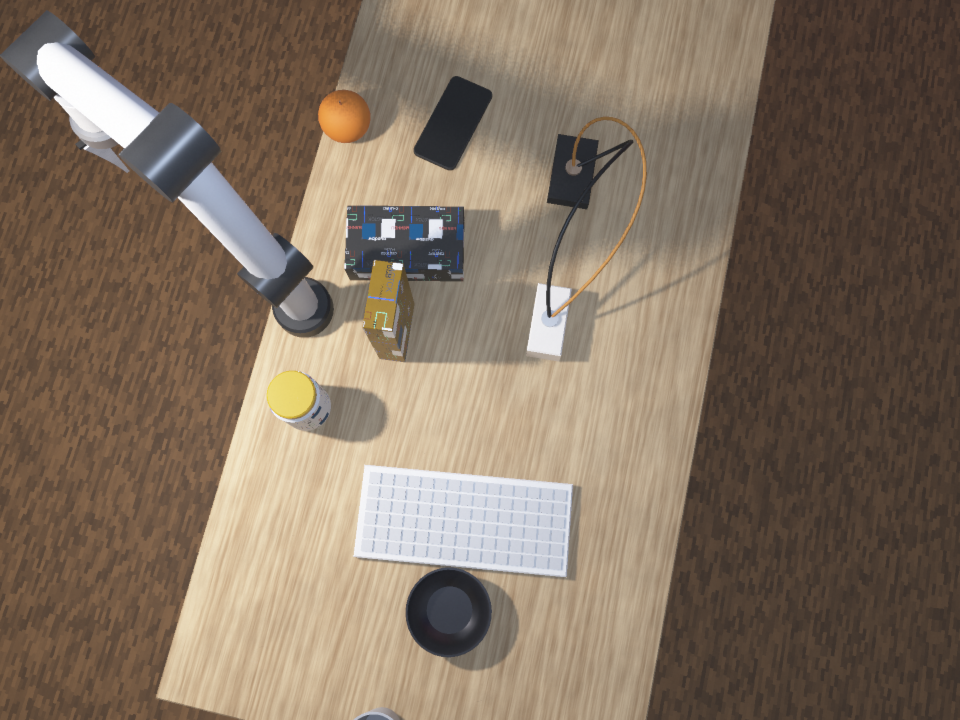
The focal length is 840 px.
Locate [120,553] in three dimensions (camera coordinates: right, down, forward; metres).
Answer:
(-0.867, 0.467, 2.034)

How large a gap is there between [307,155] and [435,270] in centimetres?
116.8

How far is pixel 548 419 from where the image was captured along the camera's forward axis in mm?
1242

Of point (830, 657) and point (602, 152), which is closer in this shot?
point (602, 152)

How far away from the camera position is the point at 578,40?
1.374 m

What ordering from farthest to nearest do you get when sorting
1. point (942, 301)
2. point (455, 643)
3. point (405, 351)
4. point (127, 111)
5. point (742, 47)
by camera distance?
point (942, 301)
point (742, 47)
point (405, 351)
point (455, 643)
point (127, 111)

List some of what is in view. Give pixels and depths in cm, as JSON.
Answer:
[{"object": "jar", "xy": [298, 400], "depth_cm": 113.3}, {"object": "phone", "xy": [452, 123], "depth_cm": 133.4}]

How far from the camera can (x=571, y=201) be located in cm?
129.0

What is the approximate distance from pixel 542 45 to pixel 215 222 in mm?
696

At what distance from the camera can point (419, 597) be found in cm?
117.5

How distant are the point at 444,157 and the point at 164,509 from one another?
1.230 meters

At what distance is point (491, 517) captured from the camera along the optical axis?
47.05 inches

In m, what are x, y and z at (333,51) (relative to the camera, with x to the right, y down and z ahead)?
(-0.403, -0.848, 2.319)

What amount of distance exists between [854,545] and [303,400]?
59.37 inches

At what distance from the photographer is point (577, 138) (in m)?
1.251

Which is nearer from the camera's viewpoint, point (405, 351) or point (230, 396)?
point (405, 351)

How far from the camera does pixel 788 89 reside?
2294 millimetres

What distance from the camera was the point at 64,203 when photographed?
7.299 ft
